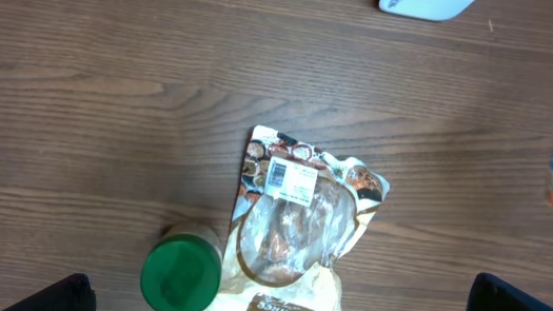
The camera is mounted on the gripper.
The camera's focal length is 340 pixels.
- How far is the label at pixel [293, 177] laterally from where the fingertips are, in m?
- 0.030 m right.
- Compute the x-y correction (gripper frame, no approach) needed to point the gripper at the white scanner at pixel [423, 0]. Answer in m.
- 0.163 m right, 0.078 m up.
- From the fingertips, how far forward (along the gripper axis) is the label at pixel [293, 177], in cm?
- 23.3 cm.
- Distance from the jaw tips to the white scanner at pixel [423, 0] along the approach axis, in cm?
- 31.6 cm.
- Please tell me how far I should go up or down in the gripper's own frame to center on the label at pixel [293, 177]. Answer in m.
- 0.081 m down.
